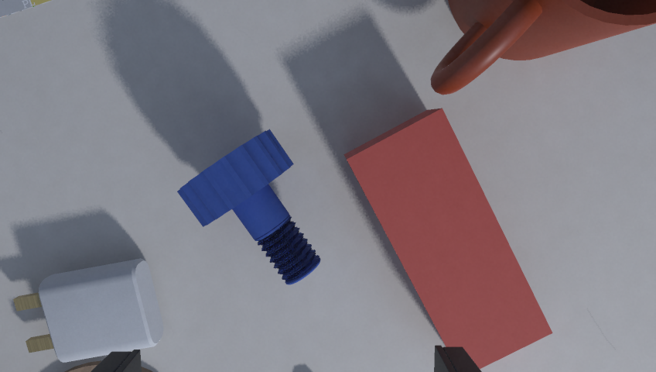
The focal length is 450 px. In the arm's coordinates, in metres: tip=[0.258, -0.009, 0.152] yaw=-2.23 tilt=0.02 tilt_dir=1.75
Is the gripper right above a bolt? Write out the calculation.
Bolt: pixel (259, 208)
Where the gripper would land: (302, 269)
Offset right in the picture ≈ -0.015 m
Offset up in the picture ≈ 0.038 m
Picture right, in the arm's axes = (cos(yaw), sin(yaw)) = (cos(-2.23), sin(-2.23)) = (-0.612, -0.790)
Picture up, in the arm's axes = (-sin(yaw), cos(yaw)) = (0.790, -0.612)
Move = offset right × picture right + offset up × picture up = -0.015 × (-0.612, -0.790) + 0.038 × (0.790, -0.612) = (0.039, -0.011) m
Goal = tip + move = (0.258, -0.009) + (0.039, -0.011) = (0.297, -0.020) m
Distance to move = √(0.039² + (-0.011)²) = 0.041 m
Lined up (within 0.02 m)? 0.041 ≥ 0.02, so no
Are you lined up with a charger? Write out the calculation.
Charger: pixel (97, 311)
Where the gripper would land: (302, 269)
Offset right in the picture ≈ -0.096 m
Offset up in the picture ≈ -0.014 m
Picture right, in the arm's axes = (cos(yaw), sin(yaw)) = (cos(-2.23), sin(-2.23)) = (-0.612, -0.790)
Picture up, in the arm's axes = (-sin(yaw), cos(yaw)) = (0.790, -0.612)
Move = offset right × picture right + offset up × picture up = -0.096 × (-0.612, -0.790) + (-0.014) × (0.790, -0.612) = (0.048, 0.084) m
Goal = tip + move = (0.258, -0.009) + (0.048, 0.084) = (0.306, 0.075) m
Distance to move = √(0.048² + 0.084²) = 0.097 m
Lined up (within 0.02 m)? 0.097 ≥ 0.02, so no
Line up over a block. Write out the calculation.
Block: pixel (449, 238)
Where the gripper would land: (302, 269)
Offset right in the picture ≈ 0.067 m
Offset up in the picture ≈ 0.023 m
Picture right, in the arm's axes = (cos(yaw), sin(yaw)) = (cos(-2.23), sin(-2.23)) = (-0.612, -0.790)
Picture up, in the arm's axes = (-sin(yaw), cos(yaw)) = (0.790, -0.612)
Move = offset right × picture right + offset up × picture up = 0.067 × (-0.612, -0.790) + 0.023 × (0.790, -0.612) = (-0.023, -0.067) m
Goal = tip + move = (0.258, -0.009) + (-0.023, -0.067) = (0.235, -0.076) m
Distance to move = √((-0.023)² + (-0.067)²) = 0.071 m
Already lined up (within 0.02 m)? 0.071 ≥ 0.02, so no
